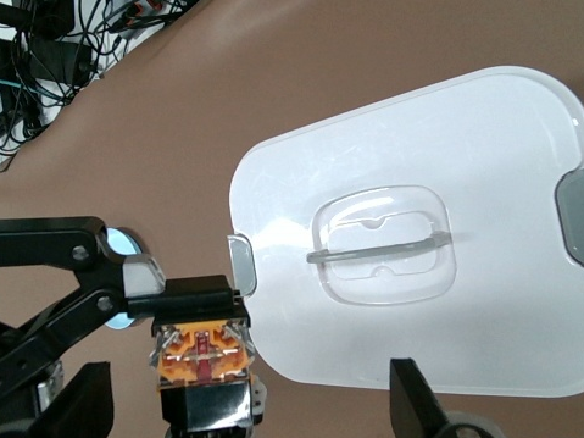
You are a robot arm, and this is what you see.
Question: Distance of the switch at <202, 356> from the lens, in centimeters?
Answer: About 21 centimeters.

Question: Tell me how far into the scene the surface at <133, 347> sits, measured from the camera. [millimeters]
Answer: I'd say 862 millimeters.

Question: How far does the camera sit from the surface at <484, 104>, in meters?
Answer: About 0.34 meters.

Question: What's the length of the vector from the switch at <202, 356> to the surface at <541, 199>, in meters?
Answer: I'd say 0.25 meters.

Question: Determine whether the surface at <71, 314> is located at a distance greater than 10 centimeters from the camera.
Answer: yep

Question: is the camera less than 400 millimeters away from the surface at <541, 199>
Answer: yep

